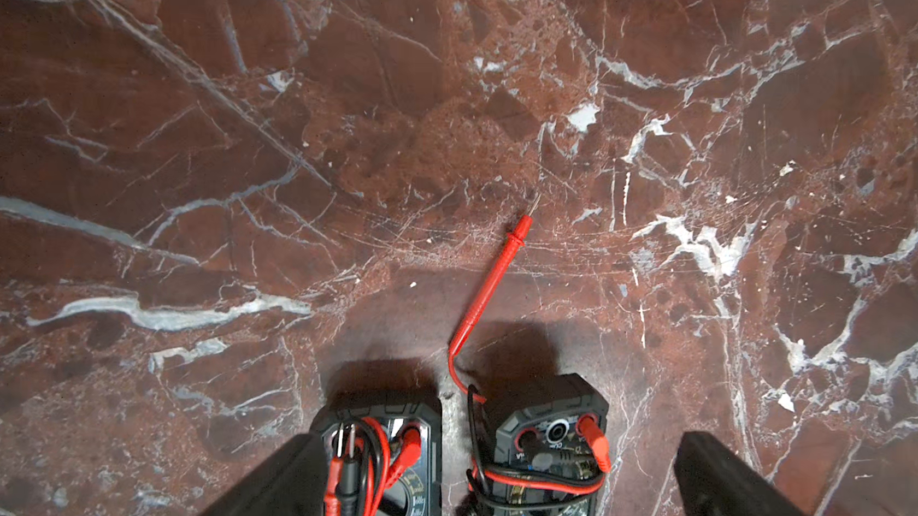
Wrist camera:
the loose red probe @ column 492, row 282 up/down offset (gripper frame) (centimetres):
down: 3
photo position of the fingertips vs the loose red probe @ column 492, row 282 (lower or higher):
lower
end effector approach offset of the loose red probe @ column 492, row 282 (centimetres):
12
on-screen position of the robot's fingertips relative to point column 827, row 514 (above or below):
above
